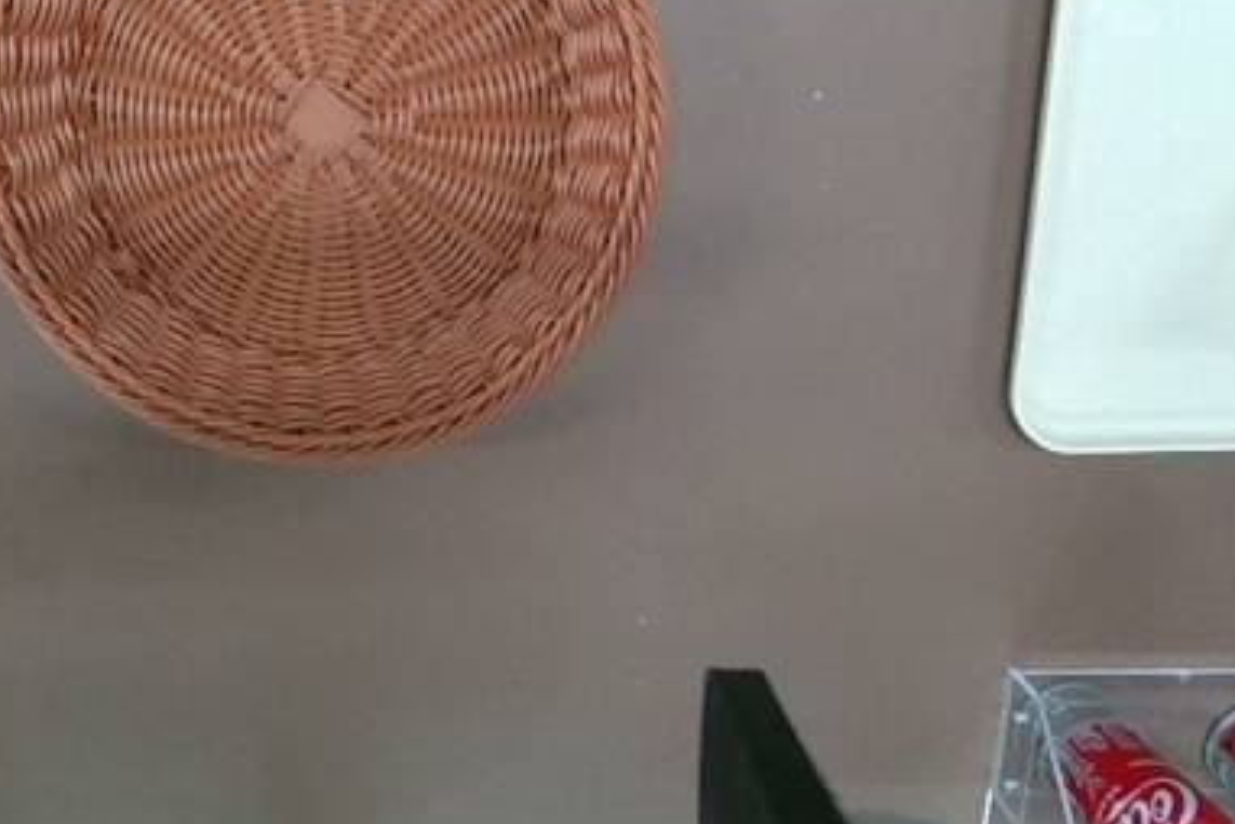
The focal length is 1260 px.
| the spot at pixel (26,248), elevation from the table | 5.1 centimeters |
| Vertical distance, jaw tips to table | 43.1 centimeters |
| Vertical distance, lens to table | 57.7 centimeters |
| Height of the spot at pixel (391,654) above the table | 0.0 centimeters |
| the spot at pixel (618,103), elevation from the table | 4.4 centimeters |
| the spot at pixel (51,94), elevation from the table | 2.4 centimeters |
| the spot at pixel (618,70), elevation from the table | 4.5 centimeters |
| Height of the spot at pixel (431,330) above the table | 2.1 centimeters |
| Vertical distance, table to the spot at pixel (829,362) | 0.0 centimeters |
